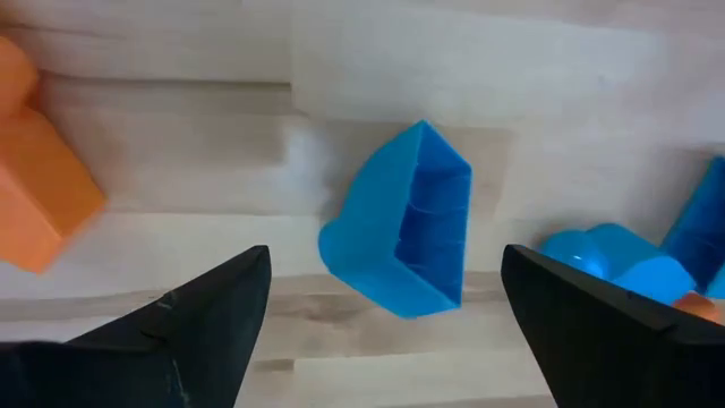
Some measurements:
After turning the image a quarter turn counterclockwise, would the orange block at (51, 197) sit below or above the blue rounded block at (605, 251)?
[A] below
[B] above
[A]
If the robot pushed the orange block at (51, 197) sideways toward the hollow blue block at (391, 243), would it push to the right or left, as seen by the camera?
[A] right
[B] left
[A]
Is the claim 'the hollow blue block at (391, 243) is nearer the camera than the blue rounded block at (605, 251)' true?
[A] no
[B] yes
[B]
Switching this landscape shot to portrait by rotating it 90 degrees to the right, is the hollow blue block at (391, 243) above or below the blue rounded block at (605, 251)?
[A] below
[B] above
[B]
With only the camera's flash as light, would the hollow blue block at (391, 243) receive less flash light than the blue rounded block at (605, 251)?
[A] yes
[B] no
[B]
